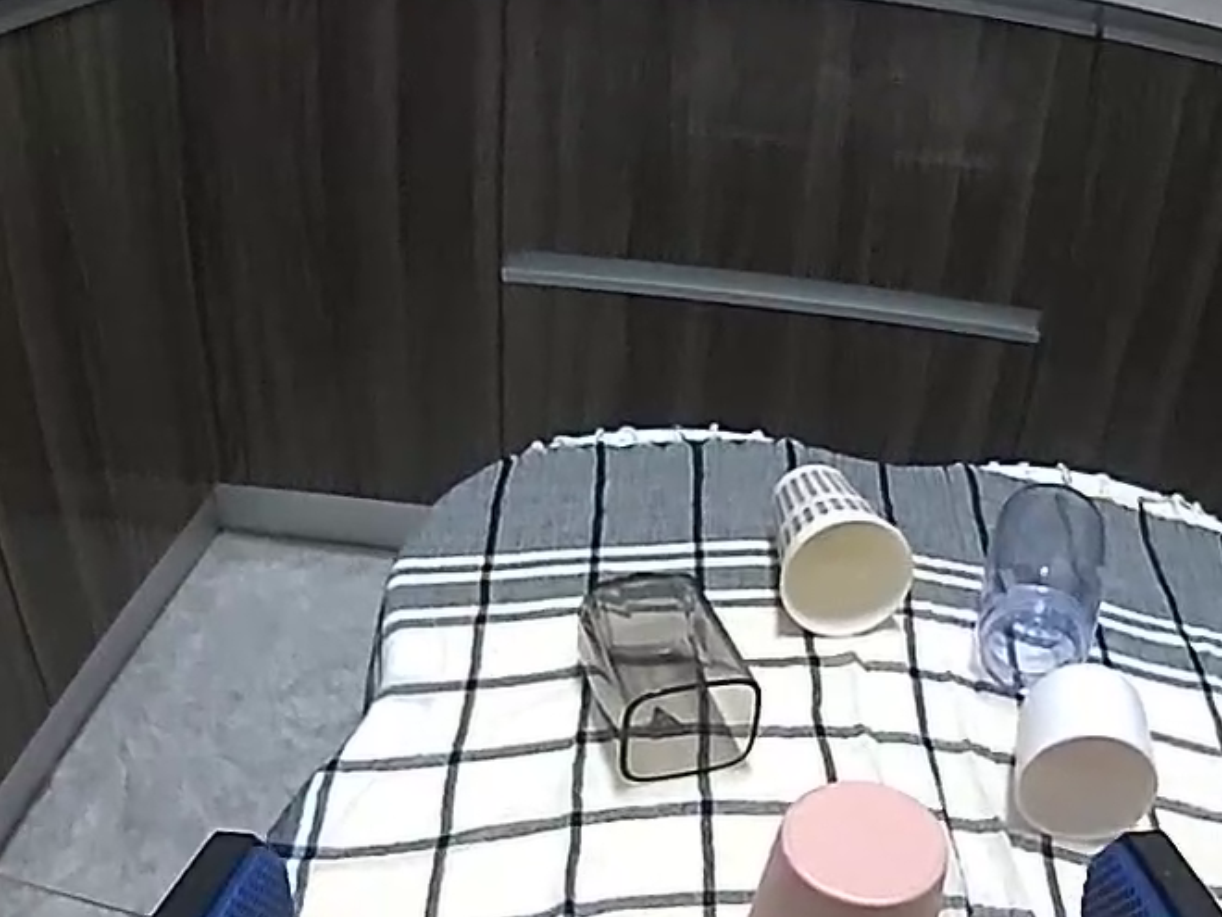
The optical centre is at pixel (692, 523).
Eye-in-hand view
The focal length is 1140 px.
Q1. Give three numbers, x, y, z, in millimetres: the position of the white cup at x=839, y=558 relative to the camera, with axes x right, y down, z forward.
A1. (83, 10, 612)

